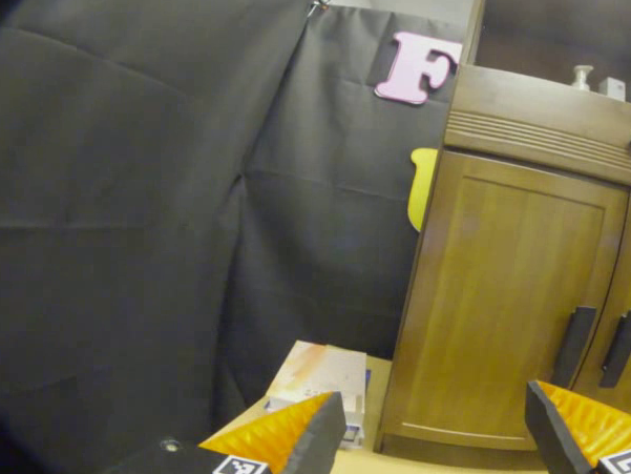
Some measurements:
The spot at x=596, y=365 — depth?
32.1cm
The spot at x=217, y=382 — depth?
100.7cm
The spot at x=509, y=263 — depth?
37.0cm
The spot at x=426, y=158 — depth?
94.3cm
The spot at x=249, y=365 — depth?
107.9cm
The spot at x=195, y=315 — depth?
89.9cm
